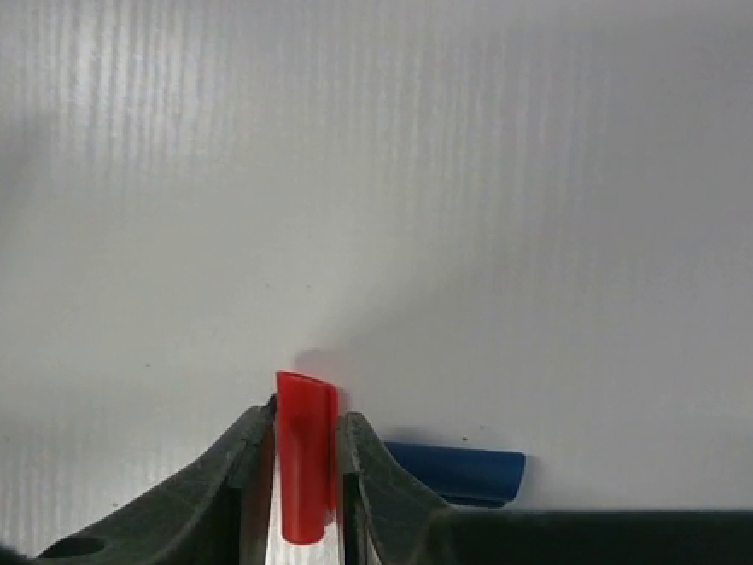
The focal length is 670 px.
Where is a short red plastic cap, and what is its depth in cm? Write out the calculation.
Location: (308, 401)
Endpoints: (308, 376), (308, 543)
Size in pixels = 543 - 376 = 167 px
Real size ≈ 4.1 cm
Depth = focal length × real size / size in pixels = 670 × 4.1 / 167 = 16.4 cm
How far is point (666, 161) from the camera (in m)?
0.145
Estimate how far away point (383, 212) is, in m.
0.159
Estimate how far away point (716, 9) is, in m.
0.140
